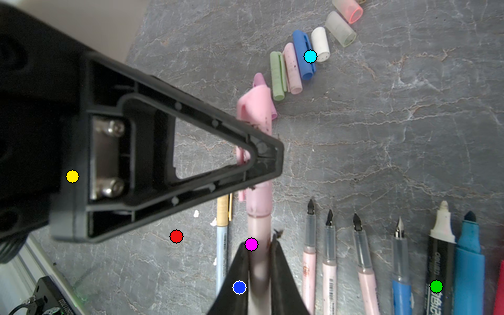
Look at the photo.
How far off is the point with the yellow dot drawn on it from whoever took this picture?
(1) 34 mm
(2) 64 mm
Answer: (2) 64 mm
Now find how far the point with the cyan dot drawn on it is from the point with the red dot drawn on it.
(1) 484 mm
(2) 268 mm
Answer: (2) 268 mm
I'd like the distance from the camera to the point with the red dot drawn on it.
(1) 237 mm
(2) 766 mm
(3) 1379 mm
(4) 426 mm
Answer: (1) 237 mm
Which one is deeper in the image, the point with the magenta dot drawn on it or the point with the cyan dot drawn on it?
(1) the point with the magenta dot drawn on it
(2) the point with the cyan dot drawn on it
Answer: (2) the point with the cyan dot drawn on it
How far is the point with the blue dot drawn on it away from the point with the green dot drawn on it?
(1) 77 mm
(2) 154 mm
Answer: (2) 154 mm
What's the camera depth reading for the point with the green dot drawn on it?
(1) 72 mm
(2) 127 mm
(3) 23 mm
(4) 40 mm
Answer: (2) 127 mm
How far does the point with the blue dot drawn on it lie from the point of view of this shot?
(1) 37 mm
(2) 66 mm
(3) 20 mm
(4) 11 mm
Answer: (2) 66 mm
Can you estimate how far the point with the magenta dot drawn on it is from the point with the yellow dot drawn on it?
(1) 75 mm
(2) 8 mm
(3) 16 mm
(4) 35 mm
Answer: (1) 75 mm
